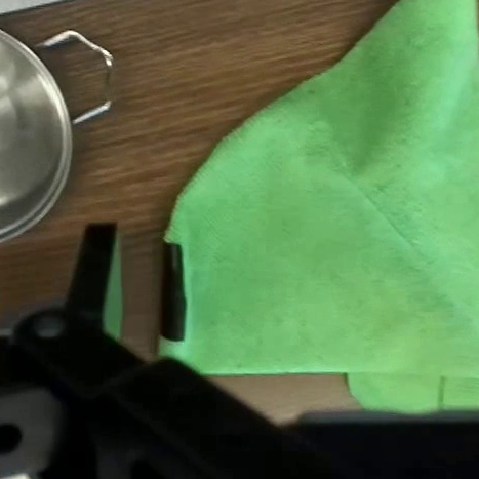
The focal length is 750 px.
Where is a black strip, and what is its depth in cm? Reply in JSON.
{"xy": [172, 293], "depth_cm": 34.7}
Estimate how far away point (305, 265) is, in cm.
35.2
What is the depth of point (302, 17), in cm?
33.6
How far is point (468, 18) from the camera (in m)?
0.303
